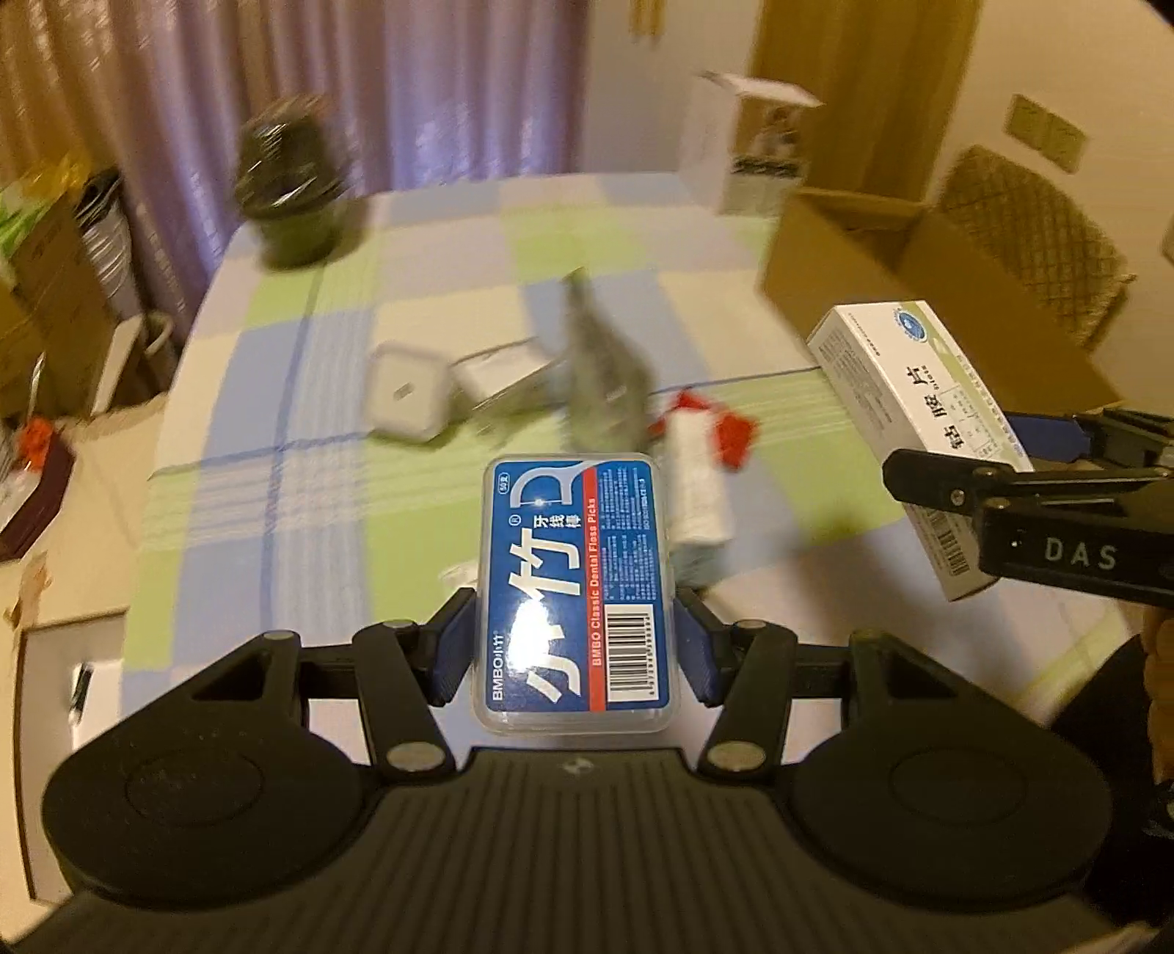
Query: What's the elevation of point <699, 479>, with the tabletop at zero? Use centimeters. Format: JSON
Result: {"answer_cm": 5.2}
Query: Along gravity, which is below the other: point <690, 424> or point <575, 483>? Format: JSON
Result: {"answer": "point <690, 424>"}
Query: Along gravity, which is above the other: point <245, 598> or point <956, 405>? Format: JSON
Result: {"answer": "point <956, 405>"}
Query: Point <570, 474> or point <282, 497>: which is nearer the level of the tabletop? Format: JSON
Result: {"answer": "point <282, 497>"}
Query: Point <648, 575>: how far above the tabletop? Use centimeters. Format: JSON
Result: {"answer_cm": 17.2}
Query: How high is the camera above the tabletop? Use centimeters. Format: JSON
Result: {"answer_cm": 30.4}
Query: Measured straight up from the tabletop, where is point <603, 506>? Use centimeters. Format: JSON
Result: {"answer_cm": 17.6}
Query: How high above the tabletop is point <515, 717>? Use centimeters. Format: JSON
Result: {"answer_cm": 16.5}
